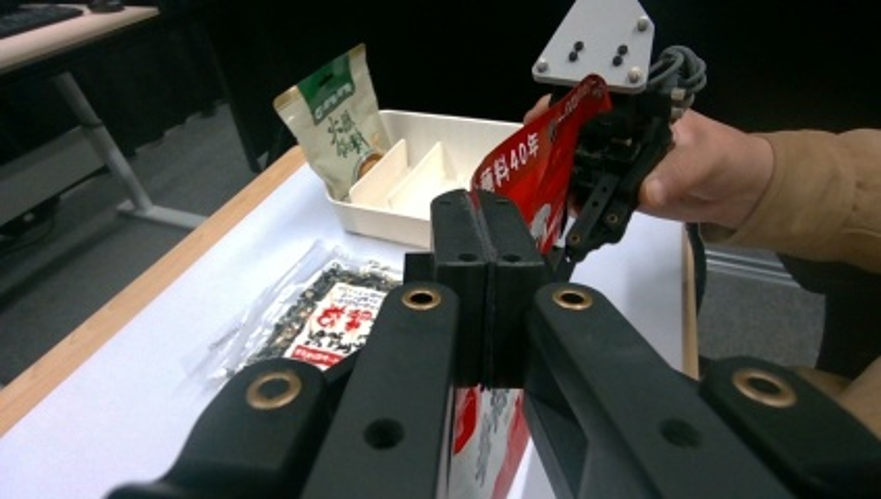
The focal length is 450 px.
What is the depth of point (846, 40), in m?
0.689
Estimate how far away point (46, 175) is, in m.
1.467
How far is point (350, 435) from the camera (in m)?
0.052
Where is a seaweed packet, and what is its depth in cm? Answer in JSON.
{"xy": [329, 107], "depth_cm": 47.4}
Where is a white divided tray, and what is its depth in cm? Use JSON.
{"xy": [426, 167], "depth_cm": 53.8}
